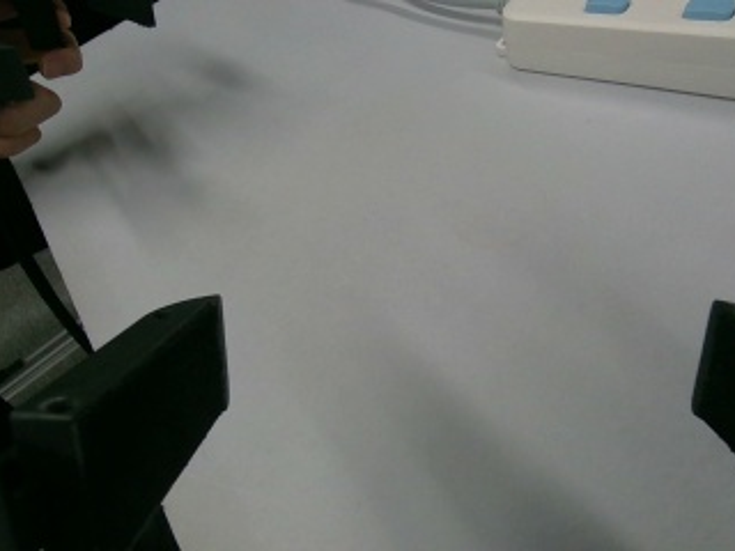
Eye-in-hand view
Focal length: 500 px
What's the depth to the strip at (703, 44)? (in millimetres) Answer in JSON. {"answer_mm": 187}
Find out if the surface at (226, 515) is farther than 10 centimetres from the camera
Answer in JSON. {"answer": true}
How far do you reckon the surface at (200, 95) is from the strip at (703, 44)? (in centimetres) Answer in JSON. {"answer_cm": 30.3}
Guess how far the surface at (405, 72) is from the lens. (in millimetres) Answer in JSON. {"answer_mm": 290}
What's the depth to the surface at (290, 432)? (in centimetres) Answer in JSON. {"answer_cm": 18.0}
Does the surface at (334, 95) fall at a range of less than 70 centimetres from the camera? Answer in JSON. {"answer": true}
